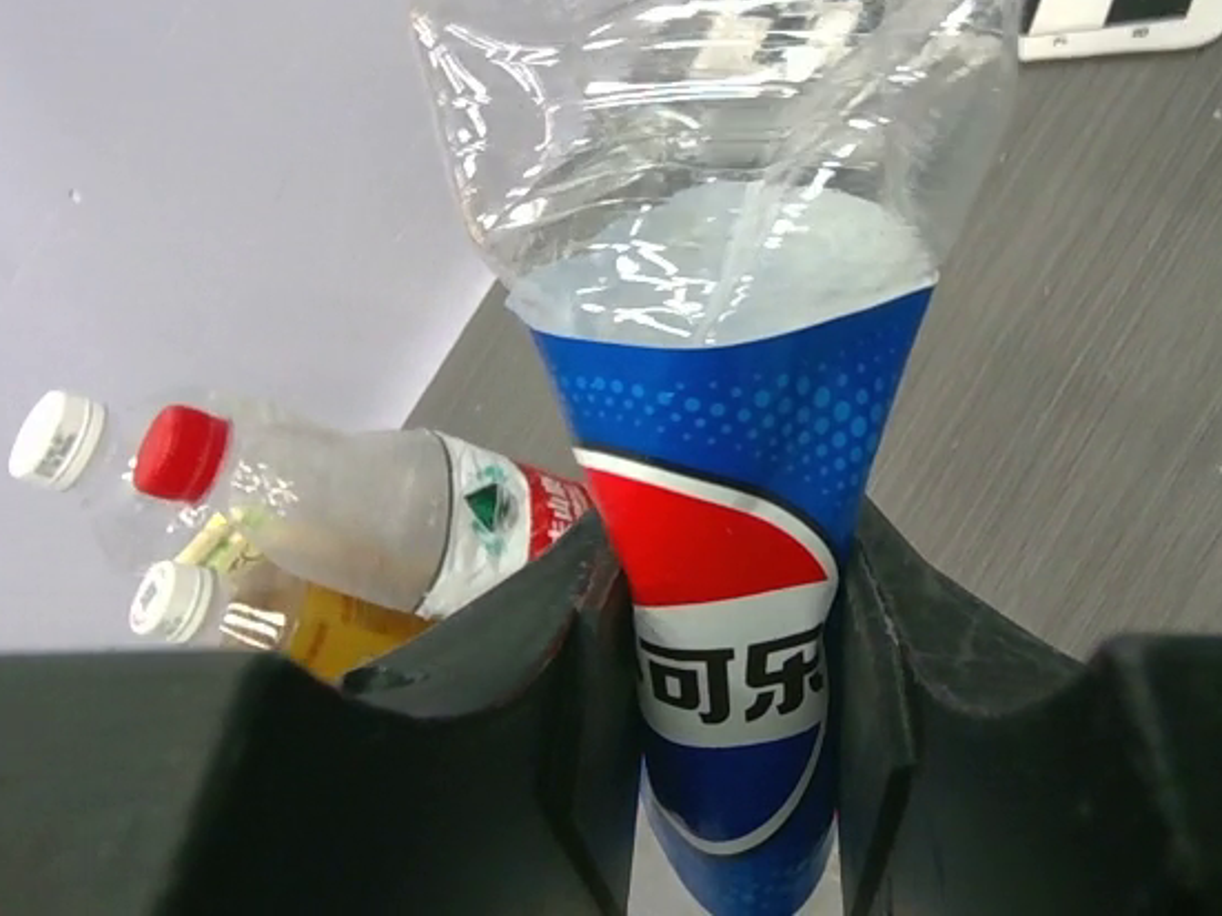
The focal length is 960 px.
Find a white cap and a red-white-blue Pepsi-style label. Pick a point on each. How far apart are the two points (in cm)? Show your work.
White cap: at (56, 440), depth ≈ 39.0 cm
Red-white-blue Pepsi-style label: at (728, 433), depth ≈ 9.2 cm
Gap across the image ≈ 28.4 cm
Depth gap = 39.0 − 9.2 = 29.8 cm
Total distance = √(gap across the image² + depth gap²) = √(28.4² + 29.8²) = 41.2 cm
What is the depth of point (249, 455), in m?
0.329
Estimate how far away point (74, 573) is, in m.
0.610
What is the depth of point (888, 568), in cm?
10.4
